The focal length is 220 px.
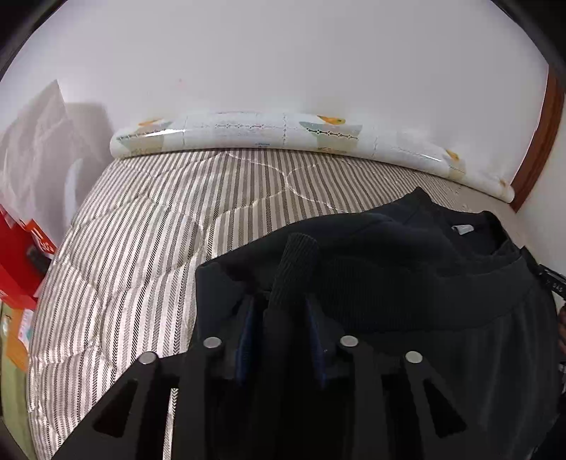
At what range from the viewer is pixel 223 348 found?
0.237ft

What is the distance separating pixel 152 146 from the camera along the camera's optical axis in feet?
0.734

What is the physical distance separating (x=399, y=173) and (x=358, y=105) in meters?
0.117

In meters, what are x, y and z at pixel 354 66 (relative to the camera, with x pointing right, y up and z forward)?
(0.102, 0.239, 0.208)

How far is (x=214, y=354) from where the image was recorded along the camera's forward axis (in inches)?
2.67

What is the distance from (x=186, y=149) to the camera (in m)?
0.241

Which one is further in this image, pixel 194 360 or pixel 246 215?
pixel 246 215

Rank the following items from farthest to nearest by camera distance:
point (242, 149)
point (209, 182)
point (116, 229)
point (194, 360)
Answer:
point (242, 149) > point (209, 182) > point (116, 229) > point (194, 360)

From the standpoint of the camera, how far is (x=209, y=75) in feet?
0.684

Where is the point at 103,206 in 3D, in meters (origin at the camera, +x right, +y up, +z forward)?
(-0.190, 0.041, 0.178)

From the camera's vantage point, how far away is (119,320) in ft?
0.372

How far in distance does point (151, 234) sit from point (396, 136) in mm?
336

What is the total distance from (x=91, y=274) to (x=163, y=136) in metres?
0.182

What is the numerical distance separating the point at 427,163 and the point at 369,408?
35.5 cm

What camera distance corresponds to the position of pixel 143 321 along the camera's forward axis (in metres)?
0.117

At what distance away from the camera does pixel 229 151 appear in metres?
0.253

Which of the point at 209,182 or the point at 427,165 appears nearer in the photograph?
the point at 209,182

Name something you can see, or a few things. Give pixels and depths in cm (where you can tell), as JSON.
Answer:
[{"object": "black knit sweatshirt", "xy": [407, 283]}, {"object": "grey-and-white striped quilted mattress", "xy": [149, 241], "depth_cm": 15.8}]
